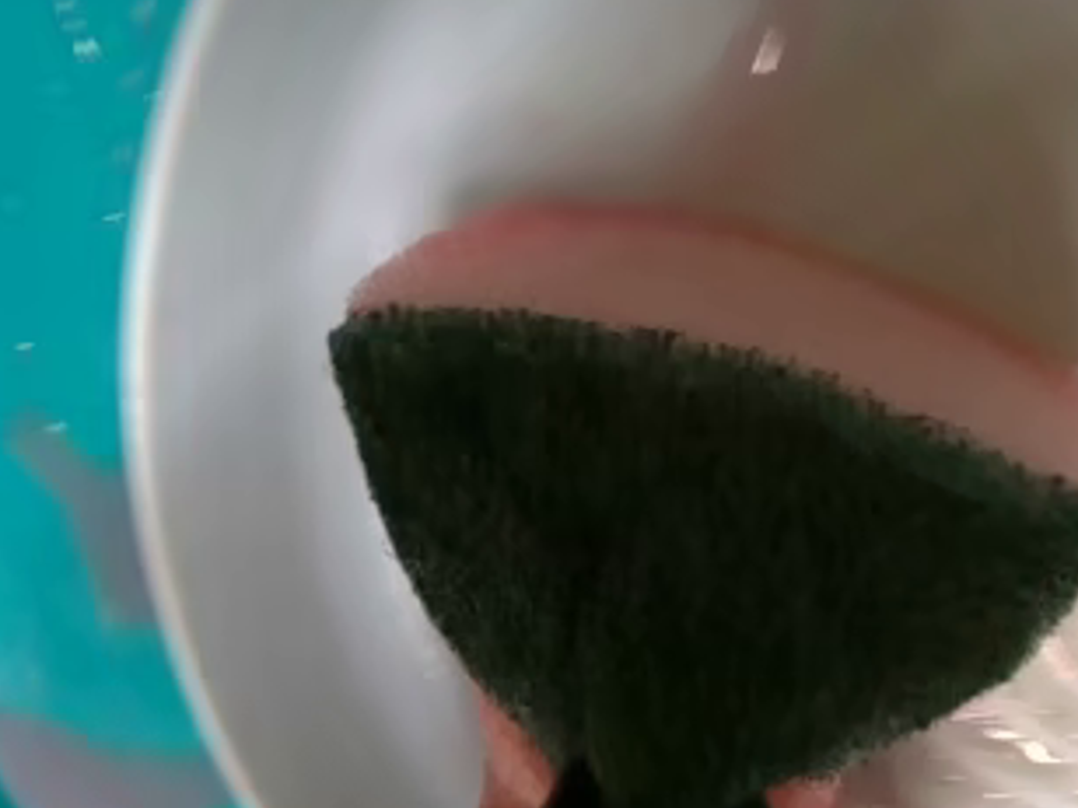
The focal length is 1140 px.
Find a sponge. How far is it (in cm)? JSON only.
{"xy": [743, 487], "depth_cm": 7.6}
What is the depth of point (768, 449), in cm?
7.6
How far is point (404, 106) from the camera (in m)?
0.10
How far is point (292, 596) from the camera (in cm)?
11.6
